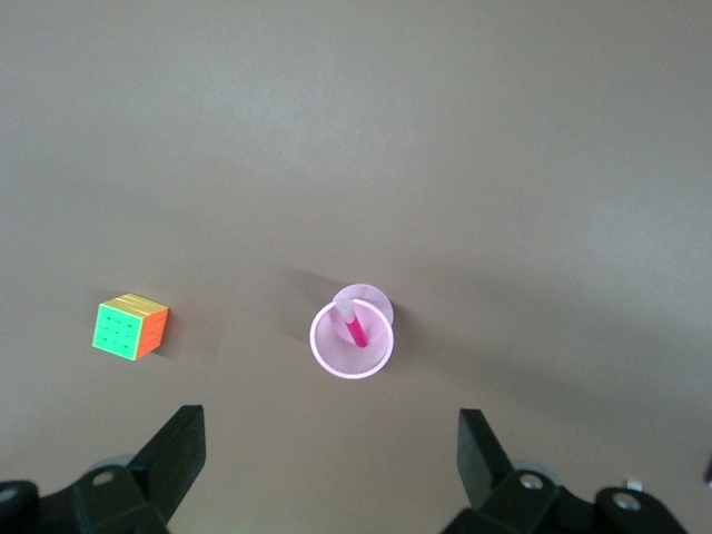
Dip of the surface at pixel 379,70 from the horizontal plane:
0°
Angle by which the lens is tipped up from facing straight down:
12°
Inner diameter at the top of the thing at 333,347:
82 millimeters
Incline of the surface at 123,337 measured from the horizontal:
1°
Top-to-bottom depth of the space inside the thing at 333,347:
86 millimeters
